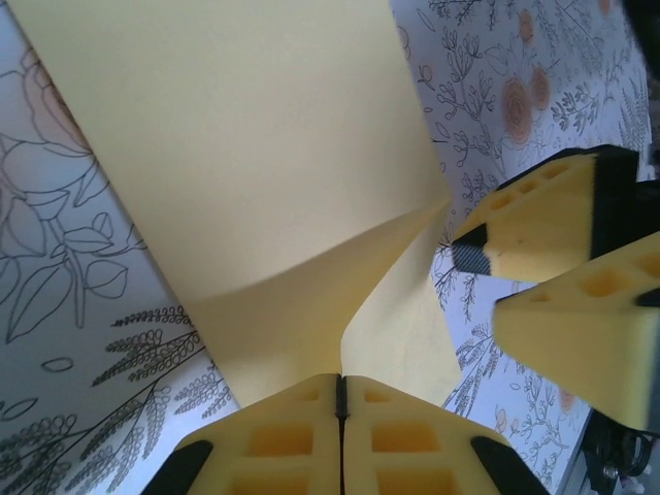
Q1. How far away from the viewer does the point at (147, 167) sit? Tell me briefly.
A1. Roughly 99 mm.

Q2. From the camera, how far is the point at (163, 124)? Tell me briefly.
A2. About 101 mm.

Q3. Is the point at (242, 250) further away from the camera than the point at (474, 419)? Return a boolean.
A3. False

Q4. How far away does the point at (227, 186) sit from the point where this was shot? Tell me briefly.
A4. 113 mm from the camera.

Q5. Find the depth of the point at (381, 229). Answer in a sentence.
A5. It's roughly 156 mm from the lens.

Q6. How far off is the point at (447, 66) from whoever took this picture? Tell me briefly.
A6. Close to 186 mm.

